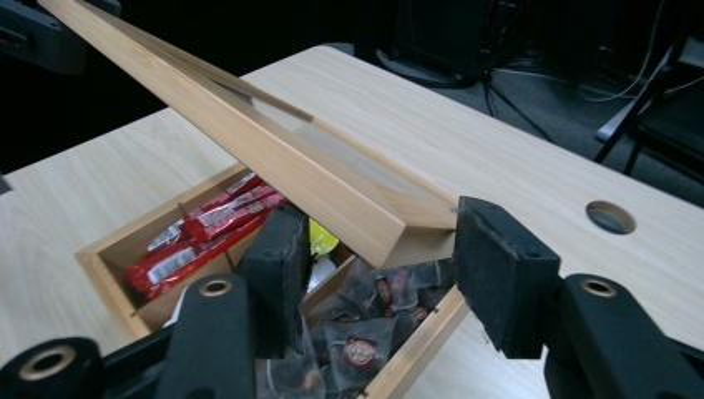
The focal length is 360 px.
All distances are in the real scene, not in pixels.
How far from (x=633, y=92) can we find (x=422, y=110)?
178.1cm

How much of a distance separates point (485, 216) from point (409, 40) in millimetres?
1864

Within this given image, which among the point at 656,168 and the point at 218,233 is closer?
the point at 218,233

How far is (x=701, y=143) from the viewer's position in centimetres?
83.5

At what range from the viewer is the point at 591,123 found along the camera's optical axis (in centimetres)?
158.5

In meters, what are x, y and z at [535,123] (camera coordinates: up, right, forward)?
(0.331, 0.811, 1.581)

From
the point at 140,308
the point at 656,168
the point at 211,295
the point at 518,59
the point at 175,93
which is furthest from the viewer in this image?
the point at 518,59

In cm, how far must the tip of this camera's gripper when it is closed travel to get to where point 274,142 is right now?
4.3

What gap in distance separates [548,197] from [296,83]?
15.88 inches

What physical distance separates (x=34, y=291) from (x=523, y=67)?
2.151 metres

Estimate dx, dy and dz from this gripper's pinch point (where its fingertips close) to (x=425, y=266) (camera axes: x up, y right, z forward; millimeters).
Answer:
(-45, 48, 161)

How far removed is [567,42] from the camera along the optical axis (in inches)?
64.81

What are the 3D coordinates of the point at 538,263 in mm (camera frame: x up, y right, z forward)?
(-12, 34, 66)

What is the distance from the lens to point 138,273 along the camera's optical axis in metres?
0.254

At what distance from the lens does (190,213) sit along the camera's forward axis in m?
0.301

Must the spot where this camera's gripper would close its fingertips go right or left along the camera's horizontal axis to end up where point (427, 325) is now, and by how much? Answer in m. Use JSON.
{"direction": "right", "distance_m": 0.040}

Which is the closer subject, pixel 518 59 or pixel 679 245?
pixel 679 245

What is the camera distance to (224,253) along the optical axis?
26.6 centimetres

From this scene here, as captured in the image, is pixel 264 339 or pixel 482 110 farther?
pixel 482 110

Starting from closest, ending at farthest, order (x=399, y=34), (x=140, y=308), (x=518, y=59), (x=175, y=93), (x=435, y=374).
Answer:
(x=175, y=93)
(x=140, y=308)
(x=435, y=374)
(x=399, y=34)
(x=518, y=59)

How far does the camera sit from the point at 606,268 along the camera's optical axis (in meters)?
0.348

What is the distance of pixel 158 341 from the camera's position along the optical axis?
2.39 inches

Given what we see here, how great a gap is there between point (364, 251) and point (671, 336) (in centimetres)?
36.7

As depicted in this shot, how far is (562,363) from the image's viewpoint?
0.064 metres

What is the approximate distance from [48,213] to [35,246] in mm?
46

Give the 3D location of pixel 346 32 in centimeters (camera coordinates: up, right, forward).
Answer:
(85.7, -2.6, 185.1)

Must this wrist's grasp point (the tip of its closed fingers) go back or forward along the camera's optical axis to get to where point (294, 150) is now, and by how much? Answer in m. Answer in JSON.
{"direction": "back", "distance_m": 0.029}
